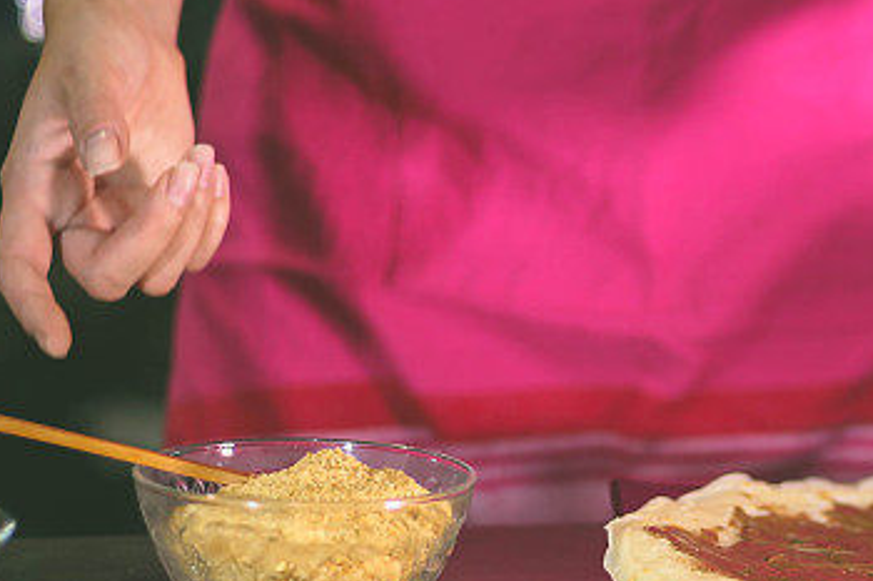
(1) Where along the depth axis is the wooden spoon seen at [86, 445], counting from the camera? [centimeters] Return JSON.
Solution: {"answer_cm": 96.3}
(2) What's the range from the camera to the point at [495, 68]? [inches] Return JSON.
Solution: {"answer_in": 52.5}
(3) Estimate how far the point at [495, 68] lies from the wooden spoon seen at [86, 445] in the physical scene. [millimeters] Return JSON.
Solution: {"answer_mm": 427}
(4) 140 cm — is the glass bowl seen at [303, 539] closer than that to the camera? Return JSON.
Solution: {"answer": true}
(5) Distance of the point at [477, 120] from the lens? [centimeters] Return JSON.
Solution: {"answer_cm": 133.7}
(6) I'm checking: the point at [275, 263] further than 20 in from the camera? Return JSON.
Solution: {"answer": true}
